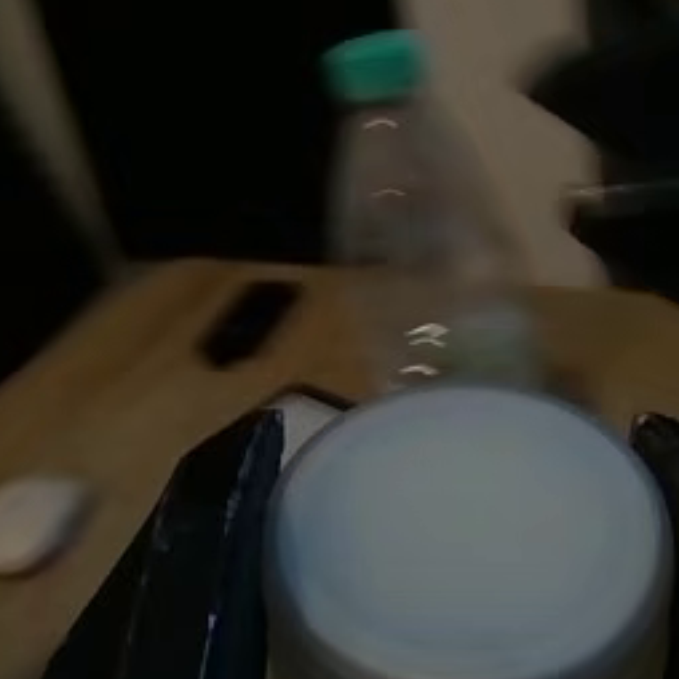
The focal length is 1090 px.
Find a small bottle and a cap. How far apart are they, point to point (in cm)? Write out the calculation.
Small bottle: at (421, 228), depth: about 38.2 cm
Cap: at (372, 68), depth: about 37.1 cm
Gap across the image: about 5.6 cm
Depth gap = 38.2 - 37.1 = 1.1 cm
Total distance = sqrt(gap across the image^2 + depth gap^2) = sqrt(5.6^2 + 1.1^2) = 5.7 cm
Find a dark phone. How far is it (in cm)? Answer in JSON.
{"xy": [260, 308], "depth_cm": 66.6}
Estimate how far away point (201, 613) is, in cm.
7.5
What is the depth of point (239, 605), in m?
0.081
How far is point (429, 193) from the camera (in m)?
0.381
